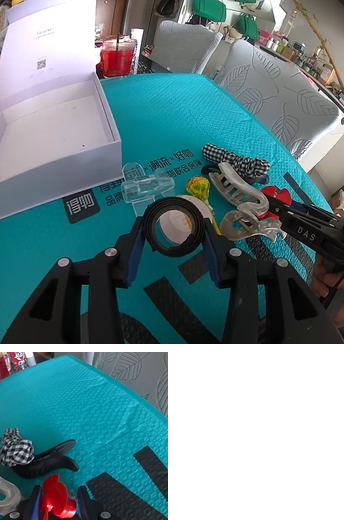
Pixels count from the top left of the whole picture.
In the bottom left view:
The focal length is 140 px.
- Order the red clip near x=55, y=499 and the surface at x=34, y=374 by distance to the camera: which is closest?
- The red clip near x=55, y=499.
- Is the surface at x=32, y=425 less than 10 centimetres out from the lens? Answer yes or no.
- No.
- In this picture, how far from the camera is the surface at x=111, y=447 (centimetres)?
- 15.2 centimetres.
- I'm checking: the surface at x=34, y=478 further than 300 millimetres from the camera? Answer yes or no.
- No.
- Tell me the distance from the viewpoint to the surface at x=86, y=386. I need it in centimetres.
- 23.9 centimetres.
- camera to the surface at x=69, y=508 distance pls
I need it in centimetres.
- 8.7 centimetres.
